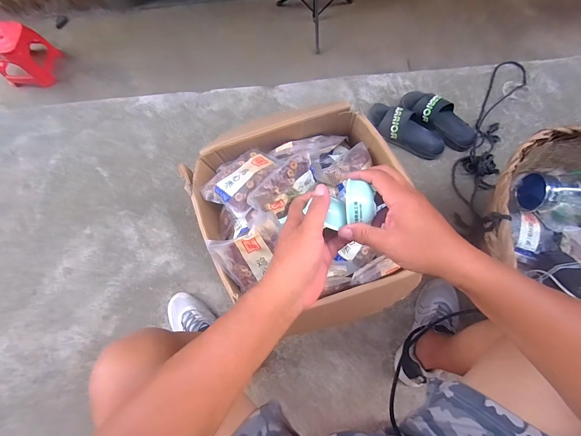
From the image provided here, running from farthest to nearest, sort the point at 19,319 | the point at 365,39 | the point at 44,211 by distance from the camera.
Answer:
the point at 365,39, the point at 44,211, the point at 19,319

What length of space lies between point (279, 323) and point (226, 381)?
7.5 cm

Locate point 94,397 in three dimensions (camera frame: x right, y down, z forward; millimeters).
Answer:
(-216, 198, 318)

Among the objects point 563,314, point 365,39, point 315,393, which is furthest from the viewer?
point 365,39

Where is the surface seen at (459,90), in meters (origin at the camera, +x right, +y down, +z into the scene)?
(0.589, -0.444, 1.001)

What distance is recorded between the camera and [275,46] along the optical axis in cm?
158.1

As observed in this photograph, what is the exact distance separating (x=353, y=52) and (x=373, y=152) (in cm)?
125.3

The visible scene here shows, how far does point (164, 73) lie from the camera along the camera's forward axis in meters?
1.67

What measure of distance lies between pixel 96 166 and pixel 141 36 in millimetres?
1229

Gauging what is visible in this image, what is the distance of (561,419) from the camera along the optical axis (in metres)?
0.34

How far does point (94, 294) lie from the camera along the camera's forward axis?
0.85 m

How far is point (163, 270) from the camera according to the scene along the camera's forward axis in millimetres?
873

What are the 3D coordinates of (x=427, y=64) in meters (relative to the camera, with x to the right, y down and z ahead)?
(0.765, -0.856, 1.612)

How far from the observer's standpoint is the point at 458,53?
1636mm

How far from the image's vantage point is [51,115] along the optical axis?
1.06 meters

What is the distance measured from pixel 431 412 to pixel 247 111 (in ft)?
3.19

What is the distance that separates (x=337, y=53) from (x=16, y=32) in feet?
5.76

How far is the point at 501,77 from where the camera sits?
3.322ft

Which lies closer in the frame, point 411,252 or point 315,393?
point 411,252

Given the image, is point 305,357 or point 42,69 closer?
point 305,357

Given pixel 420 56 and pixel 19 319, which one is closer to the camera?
pixel 19 319

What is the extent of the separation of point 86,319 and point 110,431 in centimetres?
73.3

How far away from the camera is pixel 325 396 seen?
76.4 centimetres
